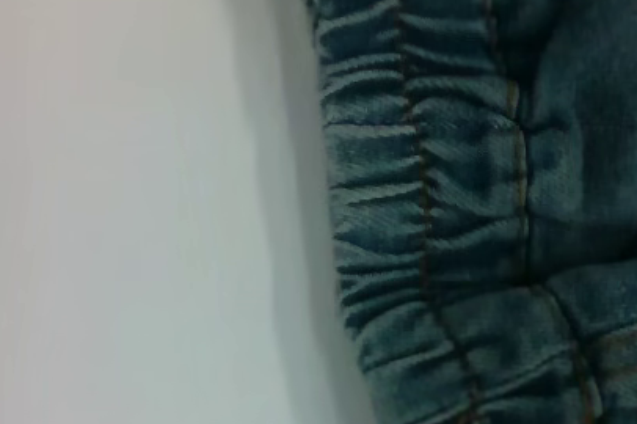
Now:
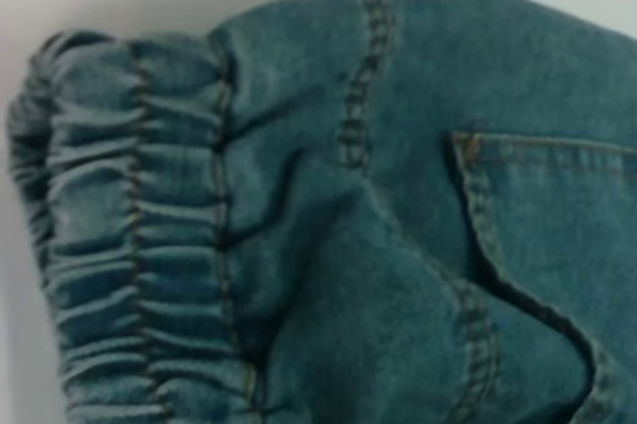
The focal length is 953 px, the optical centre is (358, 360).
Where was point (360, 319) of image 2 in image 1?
[633, 30]
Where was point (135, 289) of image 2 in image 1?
[397, 2]
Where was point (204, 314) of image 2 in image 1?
[467, 30]
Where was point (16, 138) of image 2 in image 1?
out of view
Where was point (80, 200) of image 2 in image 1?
out of view
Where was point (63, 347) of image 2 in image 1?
[324, 62]
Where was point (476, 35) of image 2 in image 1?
out of view
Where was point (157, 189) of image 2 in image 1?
out of view
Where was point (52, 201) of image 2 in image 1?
out of view
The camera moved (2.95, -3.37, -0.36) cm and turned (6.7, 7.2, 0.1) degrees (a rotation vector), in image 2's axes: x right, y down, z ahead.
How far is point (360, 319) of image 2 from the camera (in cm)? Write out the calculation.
Match in image 1: (633, 30)
Lens distortion: small
With the camera's turn undone = (633, 30) rotated by (-6.7, -7.2, -0.1) degrees = (500, 157)
Parallax in y = 157 - 319 = -162 px
Pixels from centre = 157 - 360 = -203 px
Depth = (focal length * move down - pixels from centre * move ahead) / parallax = (953 * (-3.37) - (-203) * (-0.36)) / (-162) = (-3211.61 - 73.08) / (-162) = -3284.69 / (-162) = 20.3 cm
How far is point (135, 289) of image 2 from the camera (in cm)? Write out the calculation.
Match in image 1: (397, 2)
Lens distortion: small
With the camera's turn undone = (397, 2) rotated by (-6.7, -7.2, -0.1) degrees = (277, 124)
Parallax in y = 124 - 289 = -165 px
Pixels from centre = 124 - 360 = -236 px
Depth = (focal length * move down - pixels from centre * move ahead) / parallax = (953 * (-3.37) - (-236) * (-0.36)) / (-165) = (-3211.61 - 84.96) / (-165) = -3296.57 / (-165) = 20.0 cm
